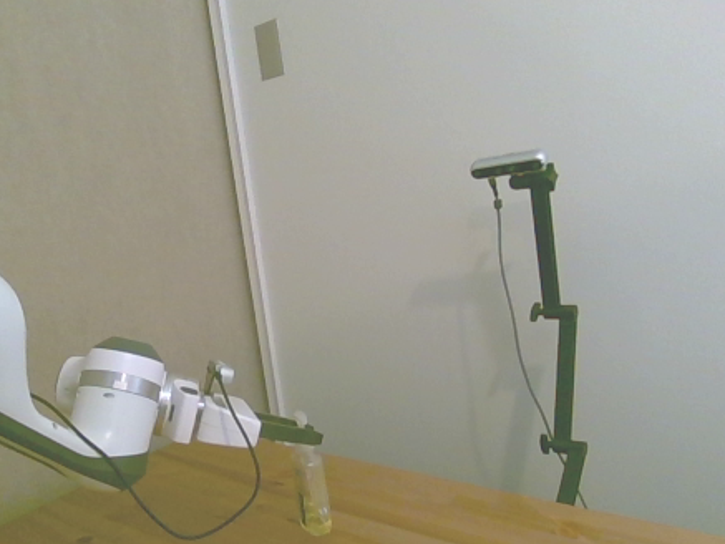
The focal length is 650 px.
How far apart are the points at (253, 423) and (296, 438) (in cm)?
9.8
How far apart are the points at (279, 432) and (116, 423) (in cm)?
23.2
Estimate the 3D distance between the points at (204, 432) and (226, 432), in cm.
2.7
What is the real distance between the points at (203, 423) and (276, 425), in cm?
11.2
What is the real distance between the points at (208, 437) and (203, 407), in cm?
3.8
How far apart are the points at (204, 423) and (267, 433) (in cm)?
10.2
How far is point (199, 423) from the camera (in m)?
0.812
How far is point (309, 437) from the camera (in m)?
0.897
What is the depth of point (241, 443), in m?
0.809
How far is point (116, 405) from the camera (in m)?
0.738
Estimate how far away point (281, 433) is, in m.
0.881
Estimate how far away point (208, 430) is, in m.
0.806
